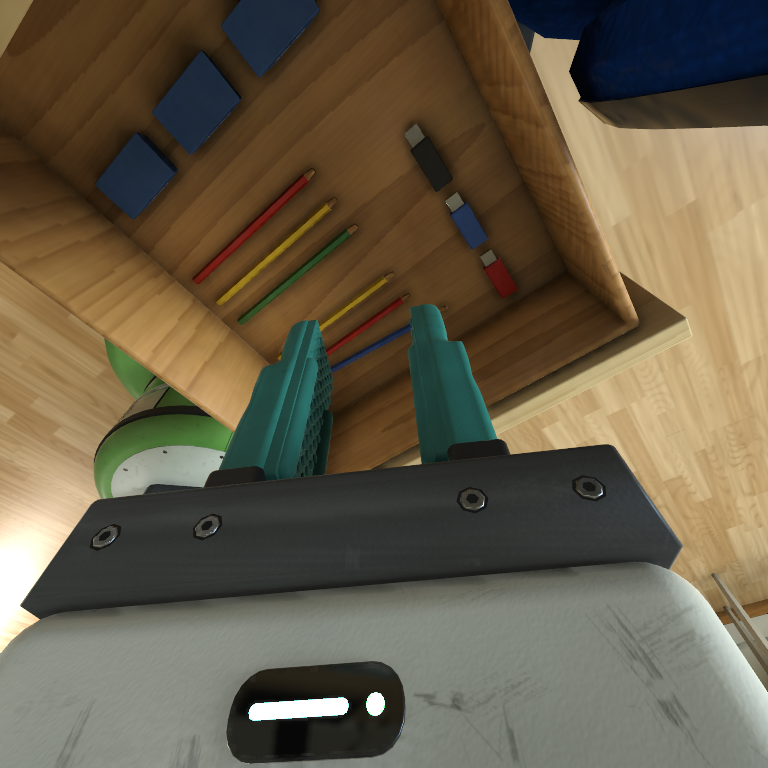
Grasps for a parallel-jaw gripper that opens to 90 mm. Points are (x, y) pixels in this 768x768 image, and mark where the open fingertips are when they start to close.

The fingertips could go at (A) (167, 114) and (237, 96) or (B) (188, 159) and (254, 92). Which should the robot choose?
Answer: B

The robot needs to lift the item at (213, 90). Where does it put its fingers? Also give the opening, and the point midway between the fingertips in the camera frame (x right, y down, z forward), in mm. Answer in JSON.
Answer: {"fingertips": [[168, 67], [232, 140]], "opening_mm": 58, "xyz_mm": [-140, -215, 299]}

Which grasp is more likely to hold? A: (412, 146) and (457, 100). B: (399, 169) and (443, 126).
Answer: B

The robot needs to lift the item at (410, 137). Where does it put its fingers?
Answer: [[407, 174], [447, 140]]

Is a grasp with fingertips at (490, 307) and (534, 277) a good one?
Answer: No

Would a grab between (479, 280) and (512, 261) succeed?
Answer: Yes

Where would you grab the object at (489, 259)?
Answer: [[481, 281], [512, 262]]

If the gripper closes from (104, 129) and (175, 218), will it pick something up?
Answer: Yes

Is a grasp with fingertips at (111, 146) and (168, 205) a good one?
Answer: Yes

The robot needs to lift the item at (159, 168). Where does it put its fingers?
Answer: [[109, 144], [171, 205]]

